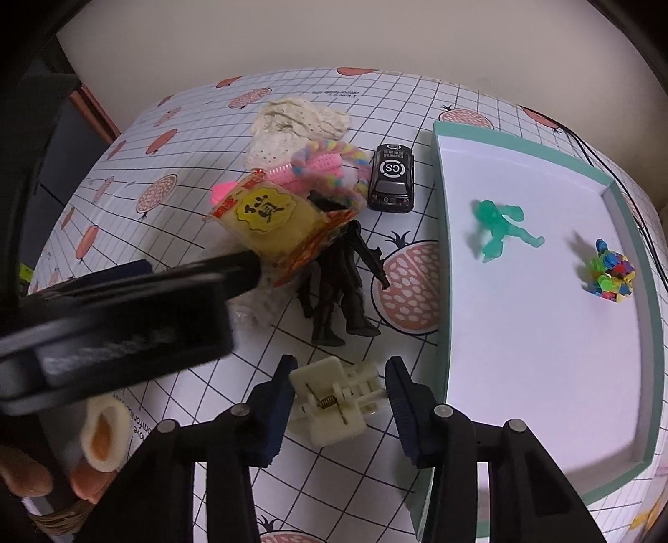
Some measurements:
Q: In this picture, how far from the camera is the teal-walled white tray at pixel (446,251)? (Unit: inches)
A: 5 inches
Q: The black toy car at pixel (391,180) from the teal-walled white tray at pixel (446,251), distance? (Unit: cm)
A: 6 centimeters
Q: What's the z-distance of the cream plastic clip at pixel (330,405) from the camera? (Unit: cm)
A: 11 centimeters
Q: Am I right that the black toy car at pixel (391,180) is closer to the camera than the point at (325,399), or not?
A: no
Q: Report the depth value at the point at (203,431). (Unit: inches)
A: 3 inches
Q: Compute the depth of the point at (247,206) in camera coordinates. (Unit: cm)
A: 13 centimeters
